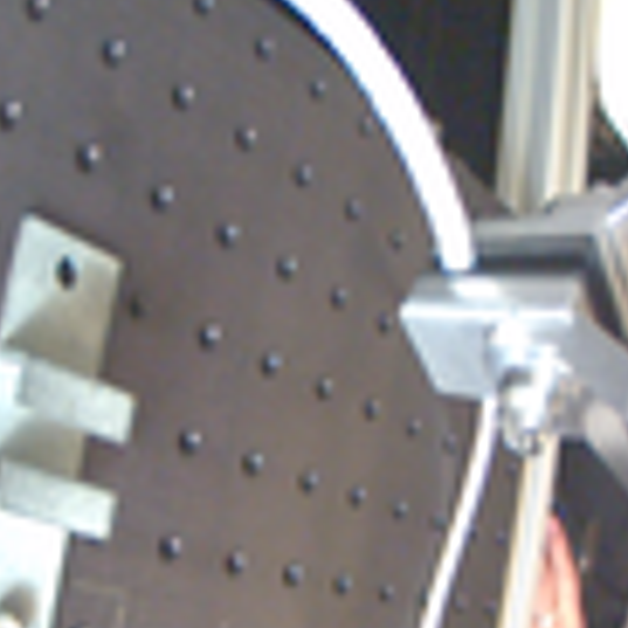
the depth at the bracket seen at 37,452? Reply in plain English. Roughly 179 mm.
the depth at the point at 424,527? Reply in plain English. Roughly 288 mm.
the depth at the point at 562,72? Reply in plain English. Roughly 374 mm.
the depth at the point at 134,486? Reply in plain English. Roughly 203 mm.
